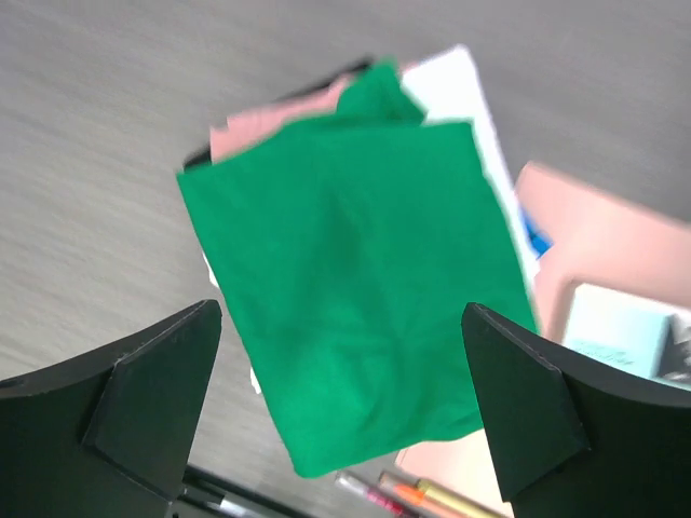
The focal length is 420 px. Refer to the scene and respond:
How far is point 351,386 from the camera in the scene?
28.6 cm

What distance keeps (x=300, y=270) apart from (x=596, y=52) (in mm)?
341

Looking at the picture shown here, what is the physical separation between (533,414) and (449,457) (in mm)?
333

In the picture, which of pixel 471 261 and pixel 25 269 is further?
pixel 25 269

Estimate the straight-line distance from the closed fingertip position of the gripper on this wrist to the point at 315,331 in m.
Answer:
0.139

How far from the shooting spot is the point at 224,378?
1.277 feet

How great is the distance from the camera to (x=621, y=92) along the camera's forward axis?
1.257 feet

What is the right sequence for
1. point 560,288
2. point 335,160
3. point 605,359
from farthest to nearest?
point 560,288, point 605,359, point 335,160

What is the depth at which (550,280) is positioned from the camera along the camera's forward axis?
381 millimetres

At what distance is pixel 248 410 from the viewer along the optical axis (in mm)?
390

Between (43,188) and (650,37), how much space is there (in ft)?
1.883

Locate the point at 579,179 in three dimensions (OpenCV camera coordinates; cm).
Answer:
(21.2, -7.2, 38.4)

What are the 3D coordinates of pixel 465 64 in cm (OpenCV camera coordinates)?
(8.7, -14.3, 30.9)

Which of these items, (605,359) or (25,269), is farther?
(25,269)

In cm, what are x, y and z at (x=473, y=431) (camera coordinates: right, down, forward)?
(8.9, 12.2, 29.6)

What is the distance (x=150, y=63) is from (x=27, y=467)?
0.407m

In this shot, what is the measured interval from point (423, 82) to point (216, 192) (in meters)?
0.170

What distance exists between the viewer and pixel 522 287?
0.287 m

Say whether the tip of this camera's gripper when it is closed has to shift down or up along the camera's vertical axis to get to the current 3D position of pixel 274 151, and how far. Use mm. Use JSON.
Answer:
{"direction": "up", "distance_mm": 86}

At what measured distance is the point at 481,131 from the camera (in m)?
0.313

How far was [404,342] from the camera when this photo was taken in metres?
0.287

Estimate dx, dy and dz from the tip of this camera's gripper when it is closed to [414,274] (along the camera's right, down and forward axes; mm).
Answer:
(47, -7, 131)

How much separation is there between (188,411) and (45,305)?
0.357m

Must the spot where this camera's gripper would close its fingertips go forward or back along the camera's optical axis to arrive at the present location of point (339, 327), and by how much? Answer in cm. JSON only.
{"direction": "forward", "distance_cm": 13.4}

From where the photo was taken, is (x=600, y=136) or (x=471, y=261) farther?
(x=600, y=136)

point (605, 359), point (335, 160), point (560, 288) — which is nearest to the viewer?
point (335, 160)

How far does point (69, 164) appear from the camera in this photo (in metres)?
0.386
